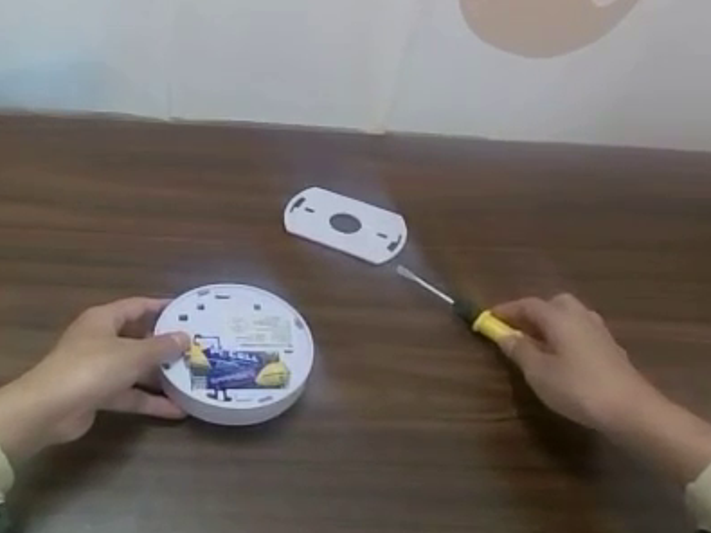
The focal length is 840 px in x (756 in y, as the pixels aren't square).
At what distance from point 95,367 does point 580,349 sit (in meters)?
0.28

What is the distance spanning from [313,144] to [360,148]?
0.129 feet

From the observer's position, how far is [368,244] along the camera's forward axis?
64.6 cm

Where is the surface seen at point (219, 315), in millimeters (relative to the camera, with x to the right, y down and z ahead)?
(-85, 35, 530)

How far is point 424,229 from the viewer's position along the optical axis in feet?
2.21

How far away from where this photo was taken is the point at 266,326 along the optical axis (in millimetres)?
530

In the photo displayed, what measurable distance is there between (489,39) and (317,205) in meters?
0.20

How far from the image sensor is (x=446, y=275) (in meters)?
0.64

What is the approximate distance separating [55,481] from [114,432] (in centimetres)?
4.8

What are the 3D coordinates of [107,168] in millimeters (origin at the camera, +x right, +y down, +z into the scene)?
(-197, -86, 651)

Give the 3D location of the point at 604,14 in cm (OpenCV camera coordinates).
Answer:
(18.5, -21.3, 67.6)

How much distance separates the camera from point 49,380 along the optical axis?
0.41m

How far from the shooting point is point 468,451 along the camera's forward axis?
54.8cm

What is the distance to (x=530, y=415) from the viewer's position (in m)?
0.57

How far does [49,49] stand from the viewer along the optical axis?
2.042 ft

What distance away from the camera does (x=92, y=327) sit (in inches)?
18.11
